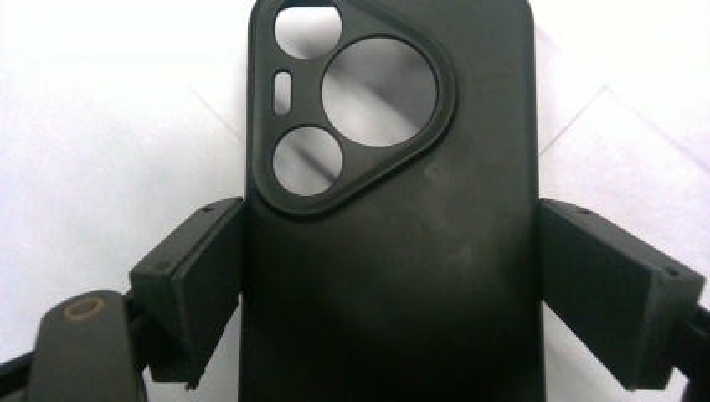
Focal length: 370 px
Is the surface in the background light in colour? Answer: Yes, it's whitish.
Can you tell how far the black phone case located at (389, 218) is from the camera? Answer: About 8.3 cm
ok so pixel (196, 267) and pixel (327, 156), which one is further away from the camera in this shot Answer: Pixel (327, 156)
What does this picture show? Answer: A black phone case with camera cutouts sits between the two dark jaws of a gripper, over a pale surface.
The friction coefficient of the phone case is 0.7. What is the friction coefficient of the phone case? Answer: 0.7
